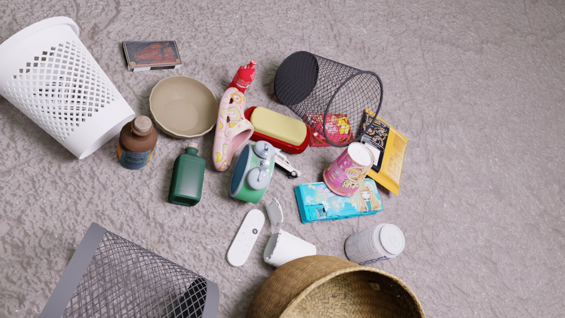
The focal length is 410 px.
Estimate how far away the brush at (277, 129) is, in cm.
98.4
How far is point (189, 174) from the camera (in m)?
0.820
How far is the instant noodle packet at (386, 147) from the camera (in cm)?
111.1
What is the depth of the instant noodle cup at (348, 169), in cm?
96.5
